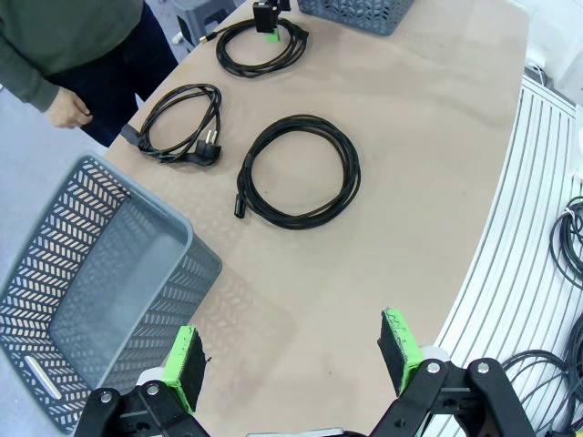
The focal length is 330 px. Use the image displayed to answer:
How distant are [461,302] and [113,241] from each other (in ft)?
1.91

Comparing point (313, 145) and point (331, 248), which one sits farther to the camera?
point (313, 145)

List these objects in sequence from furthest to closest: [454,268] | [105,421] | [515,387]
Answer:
[515,387] > [454,268] > [105,421]

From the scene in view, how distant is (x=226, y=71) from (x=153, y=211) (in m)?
0.28

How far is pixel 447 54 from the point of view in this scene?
1.651 feet

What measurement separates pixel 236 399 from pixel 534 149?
762mm

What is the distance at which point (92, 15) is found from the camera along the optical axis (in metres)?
0.46

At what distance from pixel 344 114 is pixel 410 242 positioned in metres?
0.22

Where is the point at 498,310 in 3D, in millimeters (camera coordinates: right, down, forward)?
(364, 138, 508)

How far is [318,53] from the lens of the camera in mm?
518

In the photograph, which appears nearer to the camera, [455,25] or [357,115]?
[357,115]

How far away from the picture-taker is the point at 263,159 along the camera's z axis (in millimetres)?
462

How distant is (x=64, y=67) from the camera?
0.52 metres

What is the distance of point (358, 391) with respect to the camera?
0.36 m

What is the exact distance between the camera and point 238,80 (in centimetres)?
51.3

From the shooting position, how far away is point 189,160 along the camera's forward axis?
18.01 inches

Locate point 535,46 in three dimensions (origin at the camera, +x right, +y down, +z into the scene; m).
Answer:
(0.760, -0.601, 0.726)

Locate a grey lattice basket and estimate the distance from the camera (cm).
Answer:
(100, 290), 42.5 cm
